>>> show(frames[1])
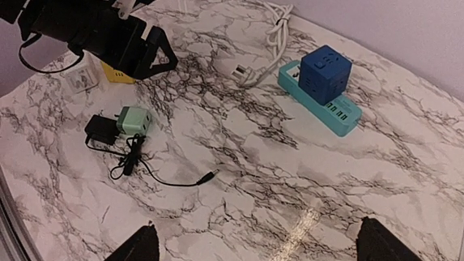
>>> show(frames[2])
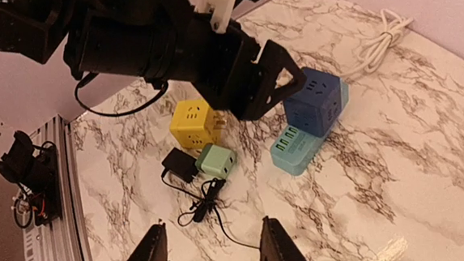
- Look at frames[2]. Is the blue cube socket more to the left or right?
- right
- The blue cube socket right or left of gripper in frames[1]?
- right
